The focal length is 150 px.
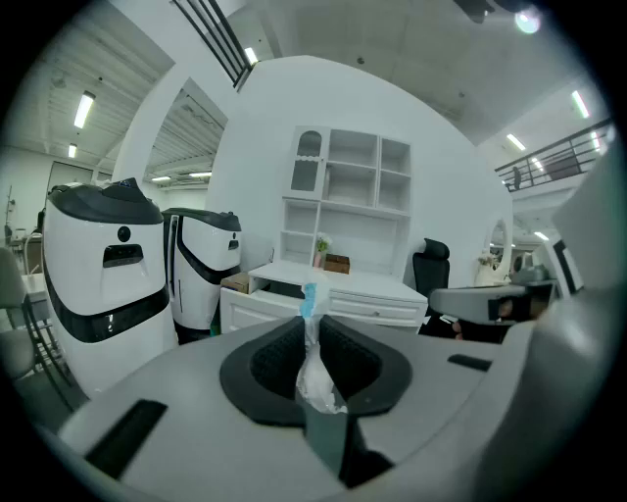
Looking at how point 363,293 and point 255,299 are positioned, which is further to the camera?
point 363,293

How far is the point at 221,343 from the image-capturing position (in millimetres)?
64

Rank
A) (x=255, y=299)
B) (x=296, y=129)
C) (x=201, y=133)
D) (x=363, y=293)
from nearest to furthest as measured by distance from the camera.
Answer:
(x=255, y=299) < (x=363, y=293) < (x=296, y=129) < (x=201, y=133)

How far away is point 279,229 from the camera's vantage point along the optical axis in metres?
1.090

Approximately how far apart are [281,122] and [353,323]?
1813 millimetres

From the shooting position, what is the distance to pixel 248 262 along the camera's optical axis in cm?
138.0

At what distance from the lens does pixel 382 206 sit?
120.4cm

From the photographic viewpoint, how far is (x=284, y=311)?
48.3cm

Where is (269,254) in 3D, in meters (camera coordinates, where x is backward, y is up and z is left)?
(-1.348, -0.054, 0.399)

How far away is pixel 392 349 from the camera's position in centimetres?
5.9

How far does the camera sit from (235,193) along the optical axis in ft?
4.428

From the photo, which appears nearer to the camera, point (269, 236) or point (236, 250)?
point (236, 250)

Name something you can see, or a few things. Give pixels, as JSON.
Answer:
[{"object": "wad", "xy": [316, 370]}]

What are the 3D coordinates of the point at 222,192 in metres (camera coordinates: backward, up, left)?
(-1.368, 0.593, 0.948)

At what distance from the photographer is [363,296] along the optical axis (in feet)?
2.265

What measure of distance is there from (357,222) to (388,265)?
48.5 centimetres

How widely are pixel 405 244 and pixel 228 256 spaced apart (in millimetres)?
1336

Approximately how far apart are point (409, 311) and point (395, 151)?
126.9 cm
